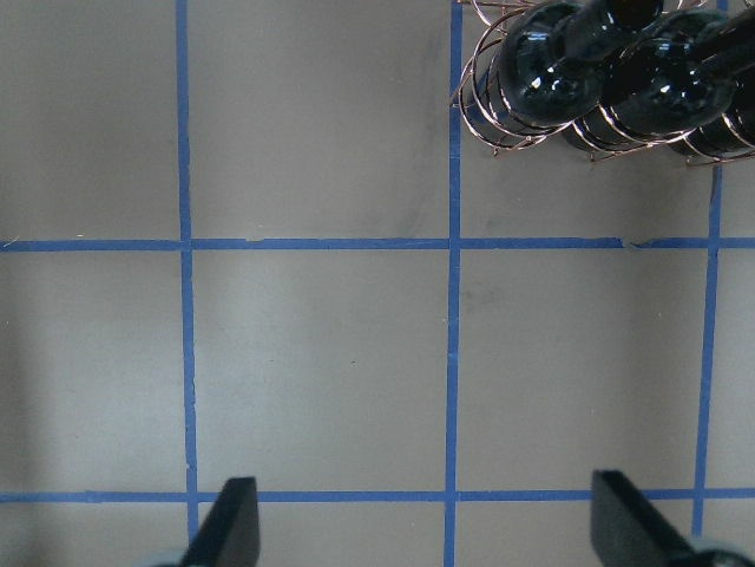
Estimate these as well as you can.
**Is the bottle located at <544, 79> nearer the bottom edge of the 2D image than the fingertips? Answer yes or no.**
No.

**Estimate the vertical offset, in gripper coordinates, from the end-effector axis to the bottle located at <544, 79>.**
162 millimetres up.

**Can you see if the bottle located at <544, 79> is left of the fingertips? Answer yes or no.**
No.

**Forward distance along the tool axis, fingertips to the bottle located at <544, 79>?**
172 millimetres.

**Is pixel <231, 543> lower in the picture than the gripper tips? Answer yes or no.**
Yes.

